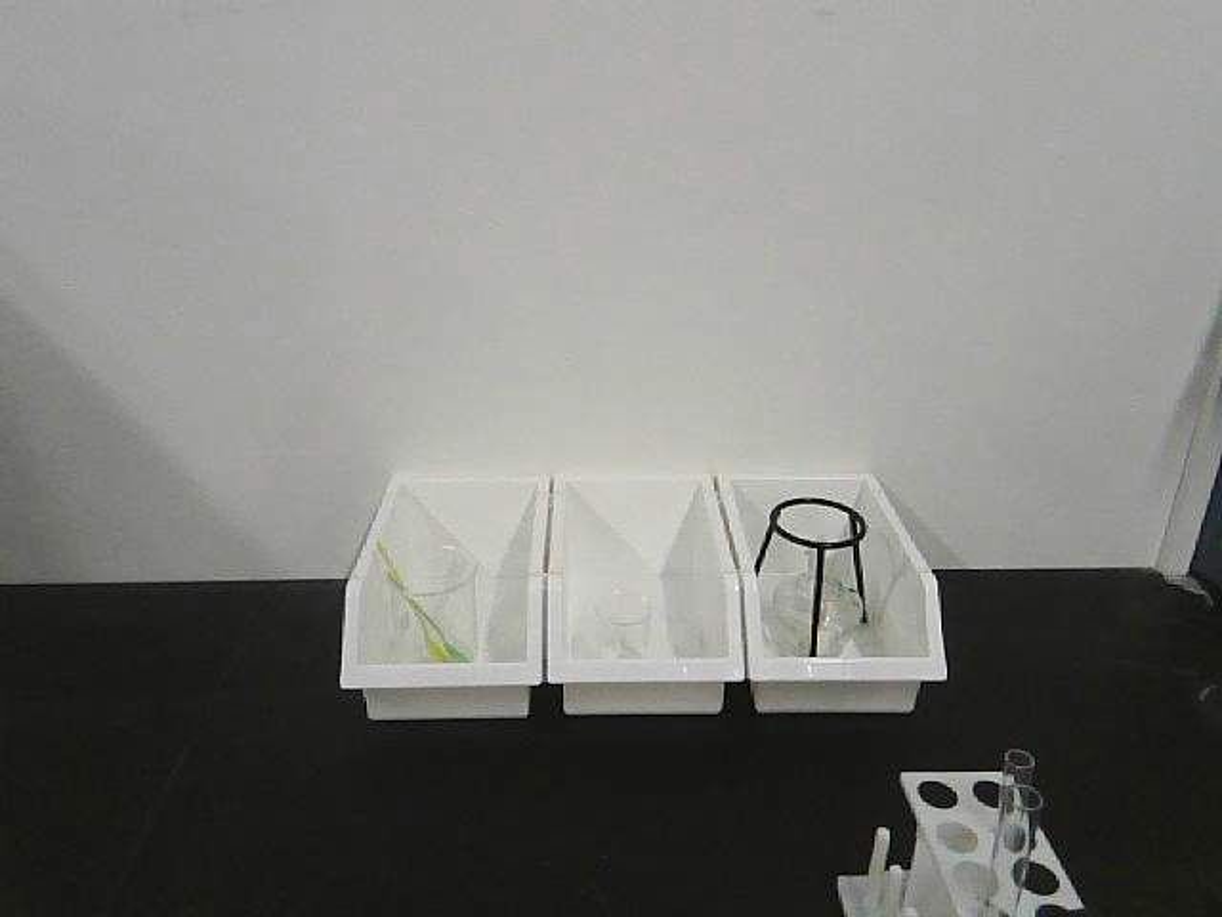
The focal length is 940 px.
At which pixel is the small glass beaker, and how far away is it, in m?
(623, 618), 0.880 m
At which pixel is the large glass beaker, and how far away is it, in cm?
(426, 589), 93.2 cm
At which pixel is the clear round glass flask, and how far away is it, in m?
(839, 618), 0.885 m
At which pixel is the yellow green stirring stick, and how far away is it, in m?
(442, 650), 0.826 m
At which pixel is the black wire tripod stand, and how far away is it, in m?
(774, 528), 0.917 m
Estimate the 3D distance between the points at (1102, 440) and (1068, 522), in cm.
9.4
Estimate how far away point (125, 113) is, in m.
0.770
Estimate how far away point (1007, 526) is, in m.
0.959
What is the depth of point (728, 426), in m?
0.897
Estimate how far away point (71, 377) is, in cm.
85.9
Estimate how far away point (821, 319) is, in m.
0.854
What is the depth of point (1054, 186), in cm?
81.6
